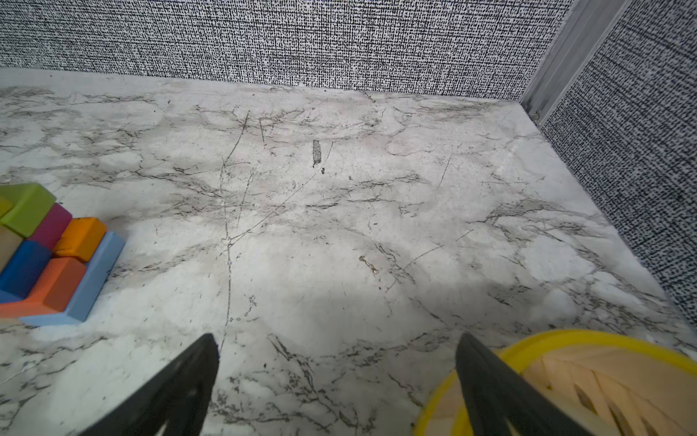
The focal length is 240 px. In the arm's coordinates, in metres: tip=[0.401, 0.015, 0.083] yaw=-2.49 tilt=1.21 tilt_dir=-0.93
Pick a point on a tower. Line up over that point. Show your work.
Tower: at (49, 256)
Spot straight below the gripper: (332, 384)
Offset right in the image ~ -0.184 m
Offset up in the image ~ 0.059 m
Image right, in the arm's axes = (cos(yaw), sin(yaw)) = (cos(-2.49), sin(-2.49)) = (-0.795, -0.606)
Image up, in the arm's axes = (-sin(yaw), cos(yaw)) = (0.606, -0.795)
Move = offset right * image right + offset up * image up = -0.184 * (-0.795, -0.606) + 0.059 * (0.606, -0.795) = (0.182, 0.065) m
Target = tip + move = (0.401, 0.015) + (0.182, 0.065) = (0.583, 0.080) m
Length of the move = sqrt(0.182**2 + 0.065**2) = 0.193 m
Lined up already (within 0.02 m)? 0.193 >= 0.02, so no
